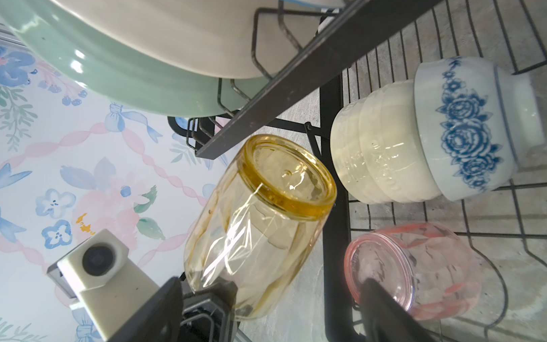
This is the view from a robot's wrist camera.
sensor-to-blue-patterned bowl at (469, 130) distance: 15.1 centimetres.
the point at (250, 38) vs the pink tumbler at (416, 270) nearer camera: The point at (250, 38).
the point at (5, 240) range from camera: 50.4 centimetres.
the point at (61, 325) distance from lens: 53.4 centimetres.
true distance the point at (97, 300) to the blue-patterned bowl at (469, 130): 28.2 centimetres.
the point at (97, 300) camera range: 16.7 centimetres.
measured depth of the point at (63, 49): 10.6 centimetres.
